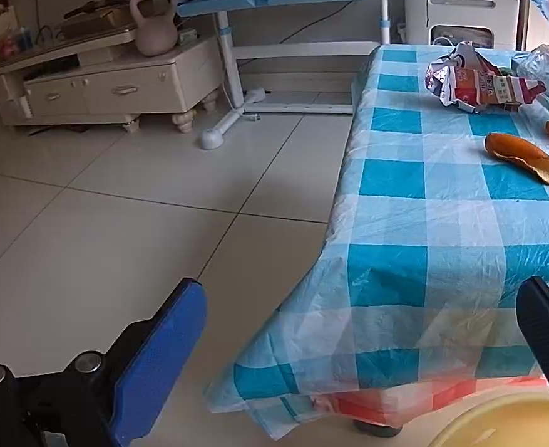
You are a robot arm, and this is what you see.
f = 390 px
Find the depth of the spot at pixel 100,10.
Roughly 137.1 cm.
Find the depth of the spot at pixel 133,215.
Roughly 113.3 cm.
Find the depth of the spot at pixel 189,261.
Roughly 95.3 cm.
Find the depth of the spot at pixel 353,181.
Roughly 33.2 cm.
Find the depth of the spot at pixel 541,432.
Roughly 32.1 cm.
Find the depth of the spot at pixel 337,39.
Roughly 133.1 cm.
